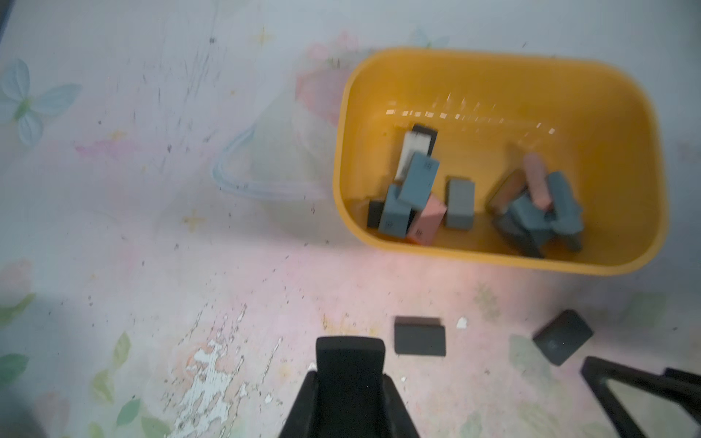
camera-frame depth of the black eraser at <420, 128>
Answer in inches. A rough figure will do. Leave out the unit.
10
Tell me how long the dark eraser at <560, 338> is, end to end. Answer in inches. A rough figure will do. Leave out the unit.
2
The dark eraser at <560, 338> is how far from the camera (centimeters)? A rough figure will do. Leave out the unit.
22
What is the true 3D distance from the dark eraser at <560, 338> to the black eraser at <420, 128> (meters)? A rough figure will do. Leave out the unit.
0.22
